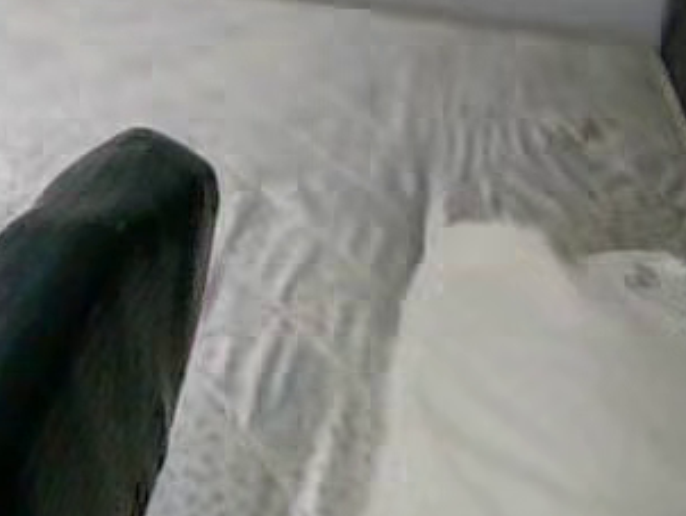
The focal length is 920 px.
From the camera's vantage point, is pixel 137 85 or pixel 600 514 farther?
pixel 137 85

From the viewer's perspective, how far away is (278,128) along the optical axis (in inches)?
40.95

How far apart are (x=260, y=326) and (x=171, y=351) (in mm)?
682

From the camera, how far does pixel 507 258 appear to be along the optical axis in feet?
2.149

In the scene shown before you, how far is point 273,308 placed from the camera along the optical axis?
2.591 feet

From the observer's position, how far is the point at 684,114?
3.688ft

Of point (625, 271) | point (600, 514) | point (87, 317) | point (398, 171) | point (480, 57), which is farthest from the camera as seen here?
point (480, 57)

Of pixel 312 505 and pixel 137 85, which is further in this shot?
pixel 137 85

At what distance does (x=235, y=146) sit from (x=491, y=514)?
2.093ft

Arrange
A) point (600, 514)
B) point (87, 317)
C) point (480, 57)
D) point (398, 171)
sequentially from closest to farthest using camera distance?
point (87, 317) < point (600, 514) < point (398, 171) < point (480, 57)

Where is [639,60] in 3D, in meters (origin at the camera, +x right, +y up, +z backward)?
(0.420, 0.279, -1.257)

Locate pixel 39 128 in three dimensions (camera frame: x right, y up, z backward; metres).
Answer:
(-0.313, 0.138, -0.997)

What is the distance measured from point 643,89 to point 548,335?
0.733 metres

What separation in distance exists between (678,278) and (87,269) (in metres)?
0.610

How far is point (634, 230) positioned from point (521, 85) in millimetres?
325

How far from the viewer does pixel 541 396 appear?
0.502 meters

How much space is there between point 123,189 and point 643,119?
3.663 ft

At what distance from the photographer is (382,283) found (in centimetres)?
83.0

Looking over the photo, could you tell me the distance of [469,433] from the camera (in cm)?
48.4

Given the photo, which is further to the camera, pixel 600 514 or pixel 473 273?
pixel 473 273

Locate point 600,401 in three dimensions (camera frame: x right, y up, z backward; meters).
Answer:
(0.139, -0.076, -0.499)

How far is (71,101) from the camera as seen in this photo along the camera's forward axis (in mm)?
1050

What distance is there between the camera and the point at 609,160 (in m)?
1.033
